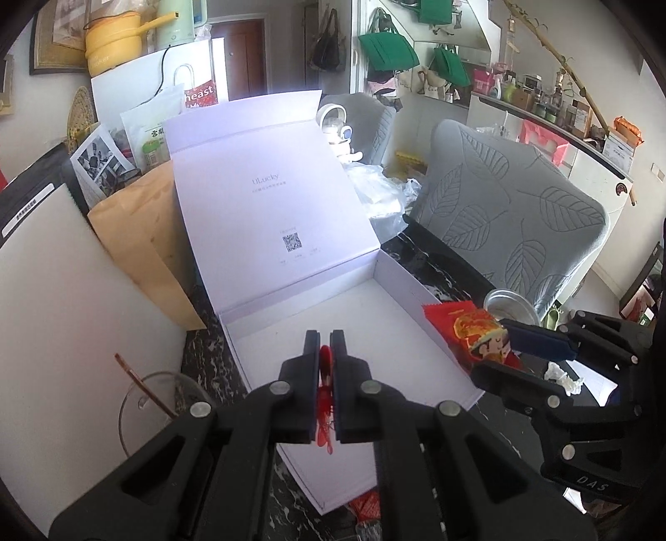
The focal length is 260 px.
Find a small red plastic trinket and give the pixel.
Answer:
(325,400)

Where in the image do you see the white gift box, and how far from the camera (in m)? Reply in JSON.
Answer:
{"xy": [421, 287], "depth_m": 0.290}

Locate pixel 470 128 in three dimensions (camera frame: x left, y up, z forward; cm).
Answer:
(-33.8, 32.1, 45.7)

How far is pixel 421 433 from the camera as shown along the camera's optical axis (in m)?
0.062

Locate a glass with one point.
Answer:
(154, 408)

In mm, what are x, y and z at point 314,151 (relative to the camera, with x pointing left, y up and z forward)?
(15, 165, 336)

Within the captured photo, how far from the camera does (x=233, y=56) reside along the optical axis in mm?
2560

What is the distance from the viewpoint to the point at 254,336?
29.9cm

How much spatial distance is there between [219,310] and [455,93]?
2744 millimetres

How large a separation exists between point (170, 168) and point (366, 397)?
314 millimetres

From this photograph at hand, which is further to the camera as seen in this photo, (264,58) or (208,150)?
(264,58)

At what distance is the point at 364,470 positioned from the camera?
190mm

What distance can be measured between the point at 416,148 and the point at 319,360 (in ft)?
8.309

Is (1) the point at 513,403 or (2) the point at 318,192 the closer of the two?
(1) the point at 513,403

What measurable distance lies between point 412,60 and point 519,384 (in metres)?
2.168

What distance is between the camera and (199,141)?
0.928ft

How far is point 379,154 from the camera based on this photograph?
1.930 ft

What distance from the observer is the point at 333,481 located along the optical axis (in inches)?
7.15

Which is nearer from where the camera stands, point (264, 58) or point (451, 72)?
point (451, 72)

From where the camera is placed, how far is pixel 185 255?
30.9 centimetres
